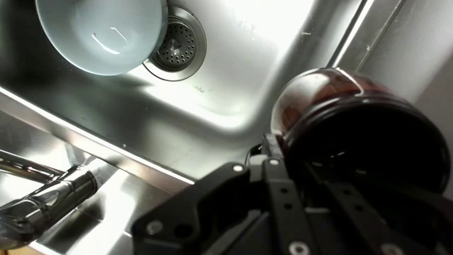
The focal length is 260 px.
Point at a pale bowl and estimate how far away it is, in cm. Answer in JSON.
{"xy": [102, 38], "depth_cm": 42.9}
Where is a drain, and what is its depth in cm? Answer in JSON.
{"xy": [177, 46], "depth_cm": 42.2}
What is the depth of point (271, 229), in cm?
8.5
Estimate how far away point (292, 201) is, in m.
0.09
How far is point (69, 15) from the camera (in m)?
0.41
